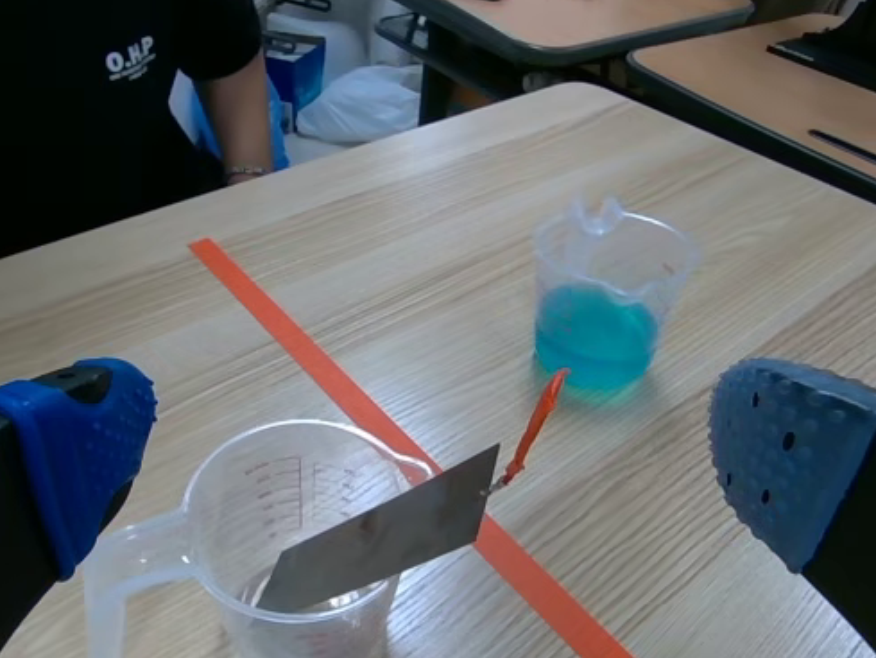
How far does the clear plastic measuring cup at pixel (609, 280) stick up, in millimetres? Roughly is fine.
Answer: 86 millimeters
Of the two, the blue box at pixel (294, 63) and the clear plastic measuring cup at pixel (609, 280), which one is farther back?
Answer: the blue box
